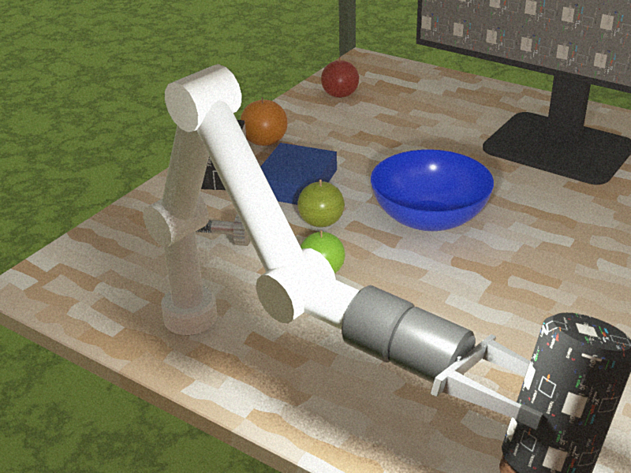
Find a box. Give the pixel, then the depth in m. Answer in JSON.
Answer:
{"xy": [297, 169], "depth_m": 1.348}

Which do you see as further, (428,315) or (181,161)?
(181,161)

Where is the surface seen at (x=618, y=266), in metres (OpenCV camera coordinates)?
(0.419, 0.042, 1.179)

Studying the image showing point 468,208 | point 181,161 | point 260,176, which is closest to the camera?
point 260,176

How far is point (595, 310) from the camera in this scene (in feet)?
3.619

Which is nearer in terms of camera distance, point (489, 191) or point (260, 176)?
point (260, 176)

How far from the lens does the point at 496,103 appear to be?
5.260 ft

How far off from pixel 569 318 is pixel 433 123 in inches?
34.98

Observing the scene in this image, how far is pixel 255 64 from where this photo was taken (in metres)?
3.548

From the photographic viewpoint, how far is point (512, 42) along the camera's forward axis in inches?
55.33

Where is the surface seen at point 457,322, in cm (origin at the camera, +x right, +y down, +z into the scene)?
(18.1, 11.0, 109.2)

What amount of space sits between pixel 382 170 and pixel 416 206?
0.076 m

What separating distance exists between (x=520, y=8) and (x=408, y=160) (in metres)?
0.310

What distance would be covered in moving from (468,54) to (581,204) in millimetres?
340

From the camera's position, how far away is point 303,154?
1.390 m

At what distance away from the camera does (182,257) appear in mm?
1029

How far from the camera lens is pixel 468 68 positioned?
3.458 m

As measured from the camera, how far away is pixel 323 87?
1627mm
